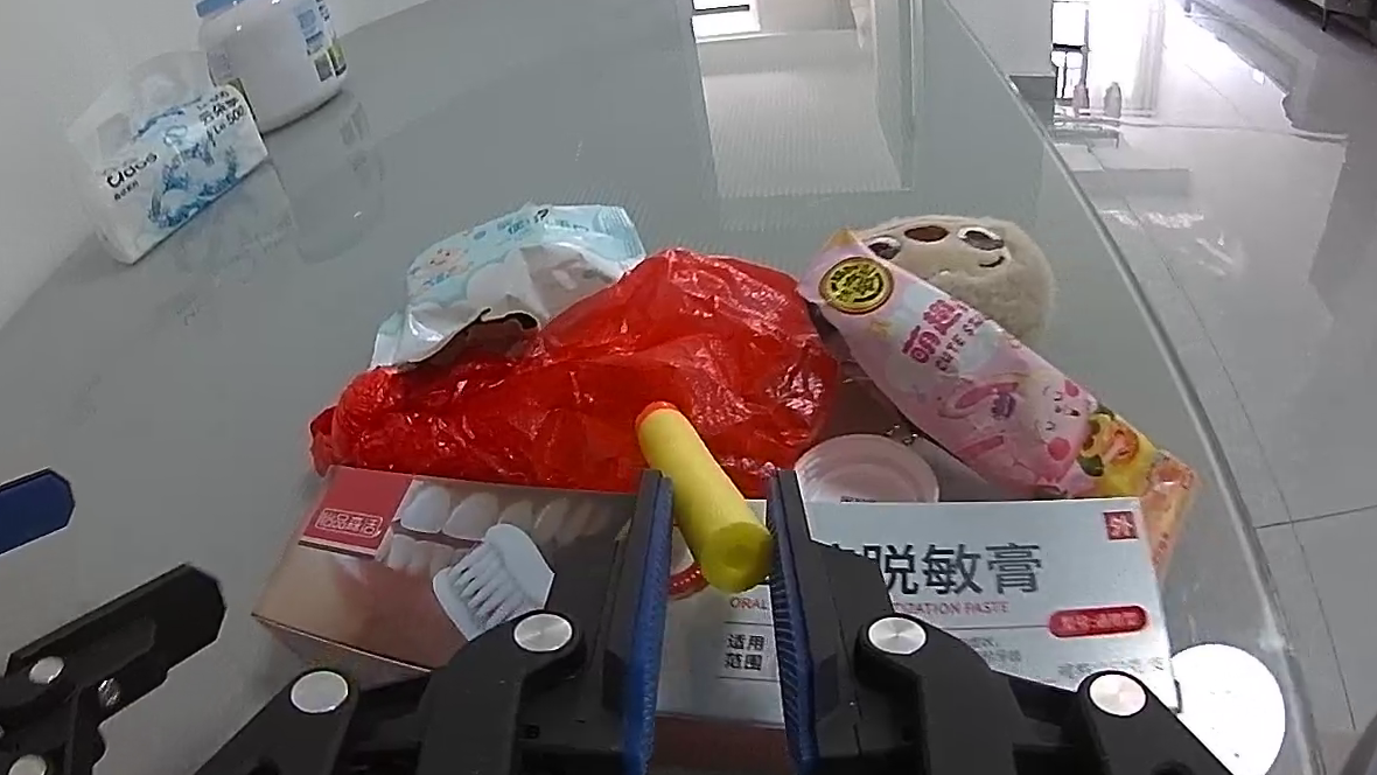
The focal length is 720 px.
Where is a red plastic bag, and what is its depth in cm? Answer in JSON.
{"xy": [720, 340], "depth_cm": 18.7}
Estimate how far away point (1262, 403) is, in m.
1.045
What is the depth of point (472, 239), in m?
0.273
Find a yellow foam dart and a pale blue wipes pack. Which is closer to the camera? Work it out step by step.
Yellow foam dart: at (726, 539), depth ~ 11.0 cm
Pale blue wipes pack: at (532, 260), depth ~ 25.4 cm
Comparison: 11.0 < 25.4
Closer: yellow foam dart
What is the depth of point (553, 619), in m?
0.079
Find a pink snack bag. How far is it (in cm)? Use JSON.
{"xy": [973, 386], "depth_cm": 16.7}
